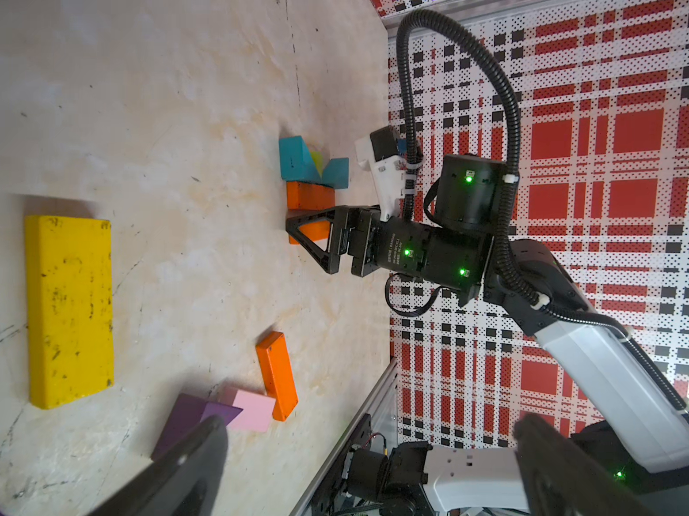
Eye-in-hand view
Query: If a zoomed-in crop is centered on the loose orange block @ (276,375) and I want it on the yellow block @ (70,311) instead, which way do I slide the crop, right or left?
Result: left
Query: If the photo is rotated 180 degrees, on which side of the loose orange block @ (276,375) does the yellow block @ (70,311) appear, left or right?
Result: right
